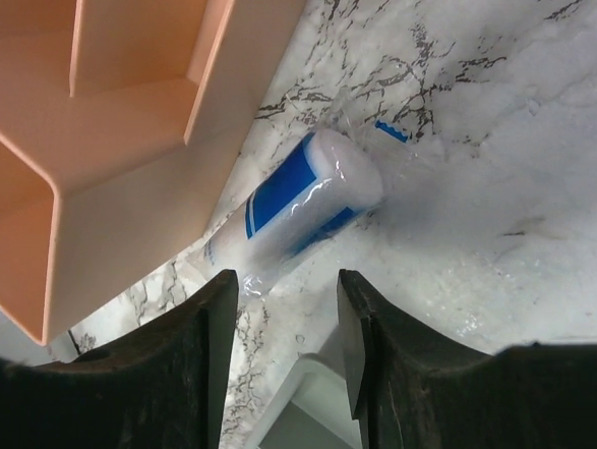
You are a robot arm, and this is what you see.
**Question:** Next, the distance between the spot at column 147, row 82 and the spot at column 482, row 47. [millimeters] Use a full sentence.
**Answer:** The actual distance between the spot at column 147, row 82 and the spot at column 482, row 47 is close to 112 mm.

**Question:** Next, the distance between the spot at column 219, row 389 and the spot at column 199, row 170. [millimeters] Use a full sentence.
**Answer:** The actual distance between the spot at column 219, row 389 and the spot at column 199, row 170 is close to 83 mm.

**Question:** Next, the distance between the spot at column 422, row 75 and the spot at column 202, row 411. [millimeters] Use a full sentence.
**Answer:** The actual distance between the spot at column 422, row 75 and the spot at column 202, row 411 is close to 117 mm.

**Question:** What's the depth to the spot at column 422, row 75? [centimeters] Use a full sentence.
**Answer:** In camera coordinates, the spot at column 422, row 75 has a depth of 13.0 cm.

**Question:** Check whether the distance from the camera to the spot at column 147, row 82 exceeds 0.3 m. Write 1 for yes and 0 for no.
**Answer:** 0

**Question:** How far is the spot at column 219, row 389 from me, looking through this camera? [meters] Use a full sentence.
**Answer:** Seen from the camera, the spot at column 219, row 389 lies at a depth of 0.110 m.

